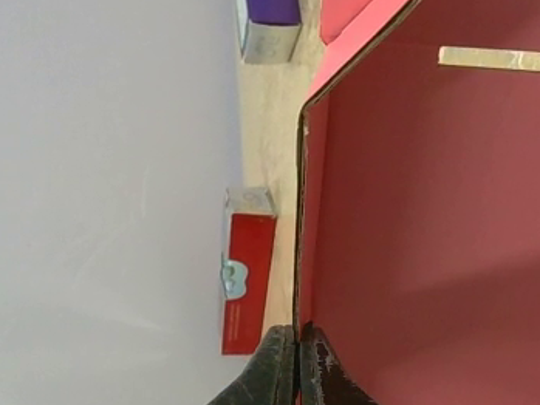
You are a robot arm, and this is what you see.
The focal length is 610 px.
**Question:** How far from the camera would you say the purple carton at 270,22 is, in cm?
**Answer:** About 44.8 cm.

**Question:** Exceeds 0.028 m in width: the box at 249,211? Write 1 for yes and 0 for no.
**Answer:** 1

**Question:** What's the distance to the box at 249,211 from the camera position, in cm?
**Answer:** About 55.2 cm.

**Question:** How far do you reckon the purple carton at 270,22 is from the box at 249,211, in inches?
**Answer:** About 6.6 in.

